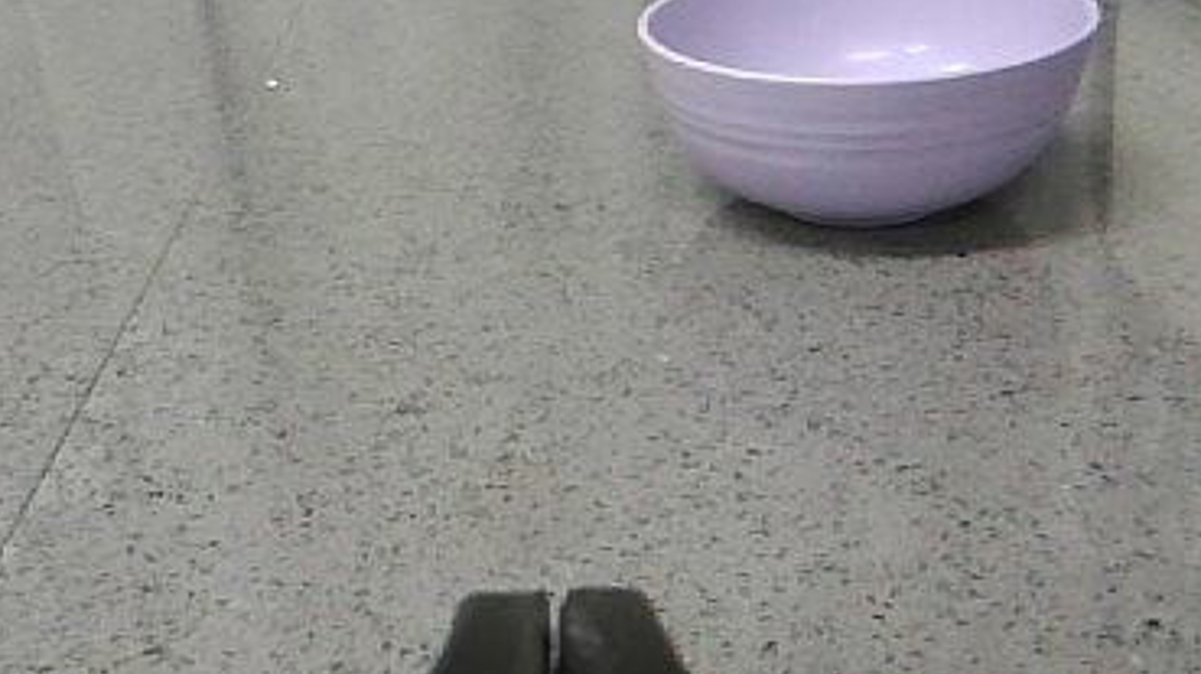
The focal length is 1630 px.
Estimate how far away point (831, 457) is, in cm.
37.1
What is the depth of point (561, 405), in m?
0.403
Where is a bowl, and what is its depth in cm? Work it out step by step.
Position in the image: (870, 86)
Endpoints: (659, 92), (1075, 92)
Size in pixels = 1075 − 659 = 416 px
True size ≈ 11.6 cm
Distance from the camera = focal length × true size ÷ size in pixels = 1630 × 11.6 ÷ 416 = 45.5 cm
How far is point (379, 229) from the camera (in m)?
0.518
